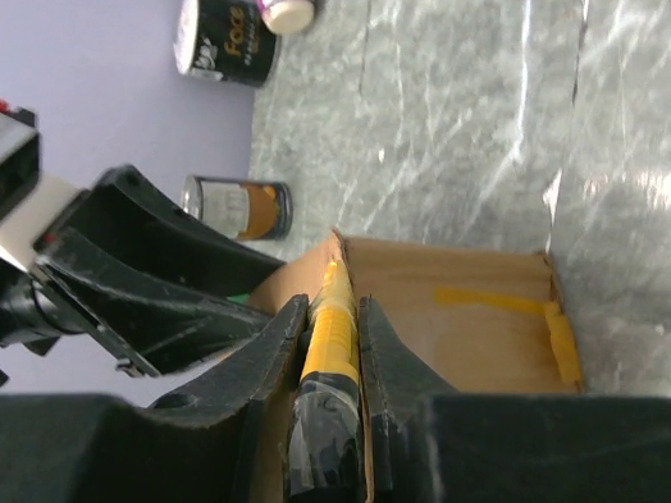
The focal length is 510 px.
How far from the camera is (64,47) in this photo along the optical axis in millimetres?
616

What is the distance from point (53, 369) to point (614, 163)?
2.297 ft

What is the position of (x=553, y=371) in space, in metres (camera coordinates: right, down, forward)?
(0.112, 0.062, 0.254)

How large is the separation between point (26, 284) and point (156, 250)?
81 mm

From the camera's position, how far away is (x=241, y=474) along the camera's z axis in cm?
6.3

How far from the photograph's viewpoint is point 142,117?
0.67 meters

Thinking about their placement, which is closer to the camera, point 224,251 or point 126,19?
point 224,251

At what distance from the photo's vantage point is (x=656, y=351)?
0.23 metres

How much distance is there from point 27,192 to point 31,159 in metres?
0.02

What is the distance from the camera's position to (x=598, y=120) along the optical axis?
0.26 meters

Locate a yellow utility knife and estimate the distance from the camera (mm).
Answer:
[334,327], 115 mm

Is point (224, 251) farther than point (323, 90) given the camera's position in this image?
No

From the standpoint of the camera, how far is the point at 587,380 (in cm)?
26.4

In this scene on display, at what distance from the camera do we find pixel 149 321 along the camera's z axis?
0.28 m

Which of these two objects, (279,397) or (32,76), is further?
(32,76)

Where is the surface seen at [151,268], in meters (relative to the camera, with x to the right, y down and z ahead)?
(-0.110, 0.010, 0.305)

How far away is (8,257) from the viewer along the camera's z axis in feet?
0.83

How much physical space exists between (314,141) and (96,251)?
1.049 feet
